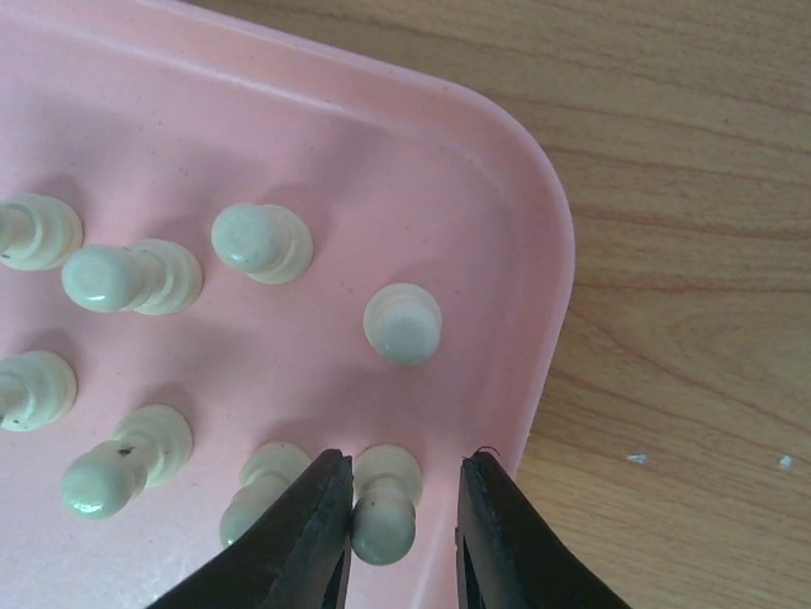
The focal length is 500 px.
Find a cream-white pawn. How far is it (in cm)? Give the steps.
Position in the image: (147, 449)
Edge pixels: (74, 511), (183, 417)
Span in the image = sqrt((183 - 74)**2 + (511 - 417)**2) = 144 px
True span ~ 2.7 cm
Depth = focal length * true span / span in the image = 500 * 2.7 / 144 = 9.4 cm
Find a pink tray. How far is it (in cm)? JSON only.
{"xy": [156, 114], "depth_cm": 10.2}
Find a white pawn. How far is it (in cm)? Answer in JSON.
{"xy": [262, 241], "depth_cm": 8.0}
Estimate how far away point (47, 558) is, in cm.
10.8
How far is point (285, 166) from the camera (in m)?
0.104
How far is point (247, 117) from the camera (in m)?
0.103
